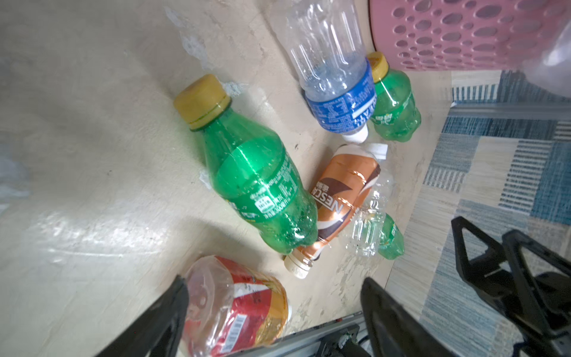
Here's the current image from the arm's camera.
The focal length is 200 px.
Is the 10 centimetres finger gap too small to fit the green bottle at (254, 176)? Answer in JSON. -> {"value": false}
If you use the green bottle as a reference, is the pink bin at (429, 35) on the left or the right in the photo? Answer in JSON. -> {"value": "right"}
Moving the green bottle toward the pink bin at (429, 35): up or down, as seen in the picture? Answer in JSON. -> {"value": "up"}
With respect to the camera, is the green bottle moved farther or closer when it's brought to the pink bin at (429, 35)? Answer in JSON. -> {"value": "farther"}
